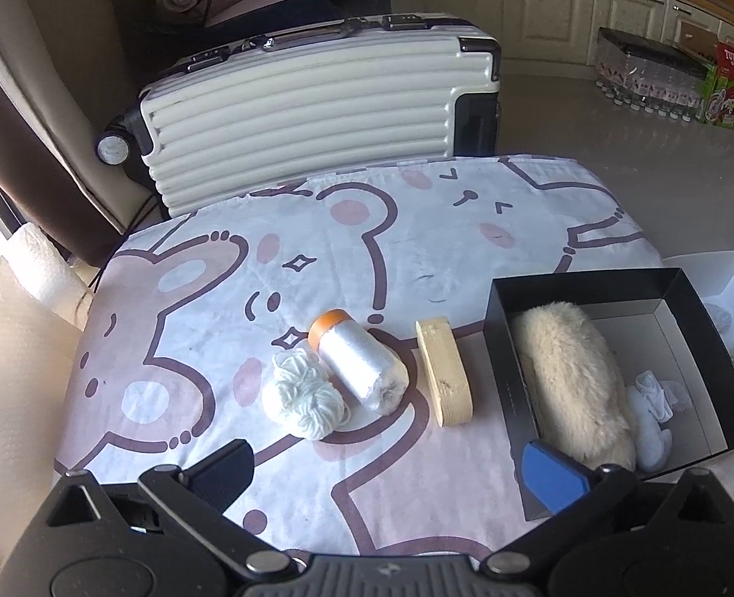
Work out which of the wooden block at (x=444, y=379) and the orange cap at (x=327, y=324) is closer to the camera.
Looks like the wooden block.
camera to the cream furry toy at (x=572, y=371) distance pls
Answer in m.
Somewhere near 0.241 m.
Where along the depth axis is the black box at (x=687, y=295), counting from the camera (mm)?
That's 288 mm.
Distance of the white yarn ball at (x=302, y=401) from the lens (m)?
Depth: 0.292 m.
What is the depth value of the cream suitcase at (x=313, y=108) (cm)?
It's about 47.0 cm away.
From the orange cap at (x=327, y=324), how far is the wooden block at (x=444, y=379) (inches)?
My estimate is 4.2 in.
